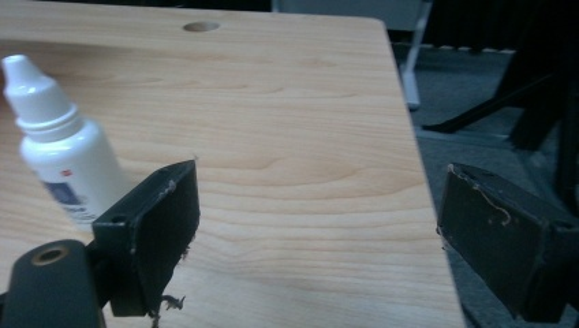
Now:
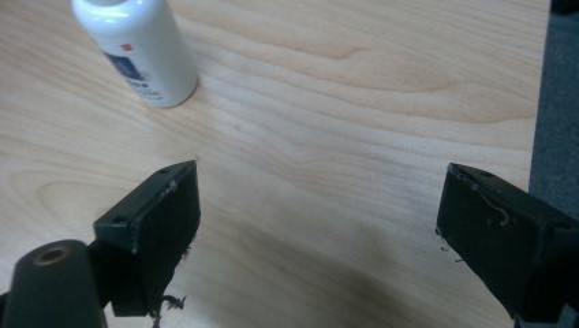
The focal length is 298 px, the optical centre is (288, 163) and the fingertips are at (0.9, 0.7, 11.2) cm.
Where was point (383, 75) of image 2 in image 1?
[299, 174]
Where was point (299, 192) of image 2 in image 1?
[239, 283]
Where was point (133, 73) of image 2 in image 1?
[70, 198]
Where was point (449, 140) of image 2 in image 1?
[365, 211]
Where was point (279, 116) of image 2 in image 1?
[213, 220]
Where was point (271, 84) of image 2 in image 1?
[204, 196]
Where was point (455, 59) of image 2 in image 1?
[353, 154]
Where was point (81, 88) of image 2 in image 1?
[14, 230]
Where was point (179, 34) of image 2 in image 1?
[120, 169]
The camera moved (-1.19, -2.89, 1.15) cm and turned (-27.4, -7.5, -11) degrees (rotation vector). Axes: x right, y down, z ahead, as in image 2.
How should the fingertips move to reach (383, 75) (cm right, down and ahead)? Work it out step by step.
In image 1: (299, 174)
Lens distortion: small
Corrected for the turn = (299, 174) rotated by (27.4, 7.5, 11) degrees = (355, 28)
Disparity in y = 28 - 75 = -47 px
Pixels from centre = 28 - 163 = -135 px
Depth = (focal length · move down - pixels from centre · move ahead) / disparity = (298 · (-2.89) - (-135) · 1.15) / (-47) = (-861.22 - (-155.25)) / (-47) = -705.97 / (-47) = 15.0 cm
Right of the camera = (x - centre x) · depth / focal length = (383 - 288) · 15.0 / 298 = 4.8 cm
Down from the camera = (y - centre y) · depth / focal length = (75 - 163) · 15.0 / 298 = -4.4 cm
From the fingertips = (right, down, depth) - fingertips = (4.8, -4.4, 15.0) - (0.9, 0.7, 11.2) = (3.9, -5.1, 3.8) cm
If I closed now, would that point be between the fingertips? no
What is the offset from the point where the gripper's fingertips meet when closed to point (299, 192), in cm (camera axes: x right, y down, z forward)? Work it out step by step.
In image 1: (239, 283)
Lens distortion: small
Corrected for the turn = (239, 283) rotated by (27.4, 7.5, 11) degrees = (274, 128)
Disparity in y = 128 - 192 = -64 px
Pixels from centre = 128 - 163 = -35 px
Depth = (focal length · move down - pixels from centre · move ahead) / disparity = (298 · (-2.89) - (-35) · 1.15) / (-64) = (-861.22 - (-40.25)) / (-64) = -820.97 / (-64) = 12.8 cm
Right of the camera = (x - centre x) · depth / focal length = (299 - 288) · 12.8 / 298 = 0.5 cm
Down from the camera = (y - centre y) · depth / focal length = (192 - 163) · 12.8 / 298 = 1.2 cm
From the fingertips = (right, down, depth) - fingertips = (0.5, 1.2, 12.8) - (0.9, 0.7, 11.2) = (-0.4, 0.5, 1.6) cm
If I closed now, would that point be between the fingertips? maybe
